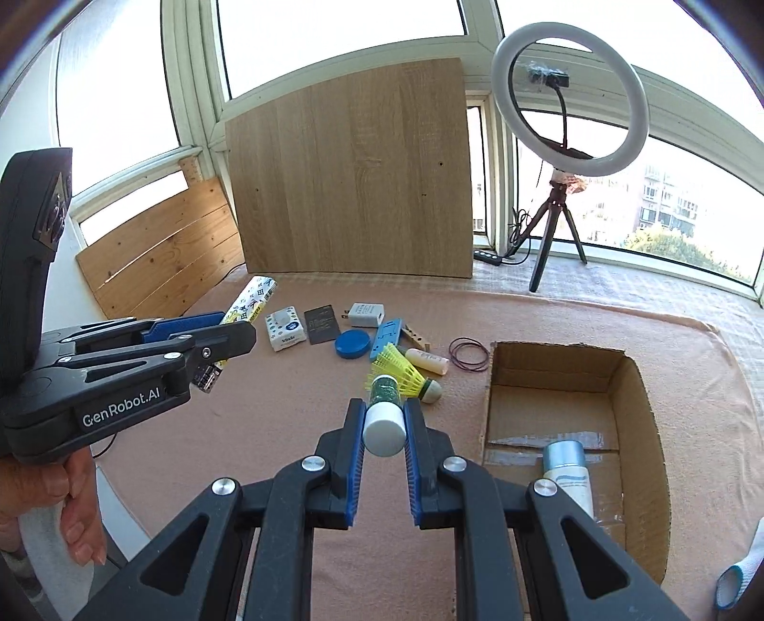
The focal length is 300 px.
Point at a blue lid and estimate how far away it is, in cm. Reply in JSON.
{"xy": [351, 343], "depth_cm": 40.5}
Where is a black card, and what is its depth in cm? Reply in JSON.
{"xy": [319, 320], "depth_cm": 47.9}
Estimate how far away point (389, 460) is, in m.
0.274
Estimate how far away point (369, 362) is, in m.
0.387
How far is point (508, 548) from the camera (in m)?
0.047
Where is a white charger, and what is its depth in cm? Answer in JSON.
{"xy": [364, 315], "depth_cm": 43.5}
